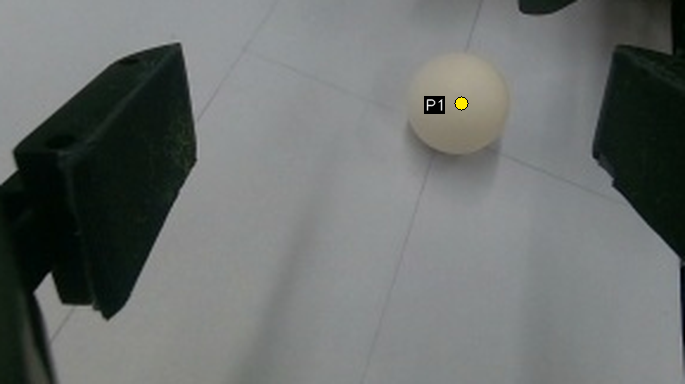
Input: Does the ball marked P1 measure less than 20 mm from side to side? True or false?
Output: False
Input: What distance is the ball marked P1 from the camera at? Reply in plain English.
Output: The ball marked P1 is at a depth of 190 mm.
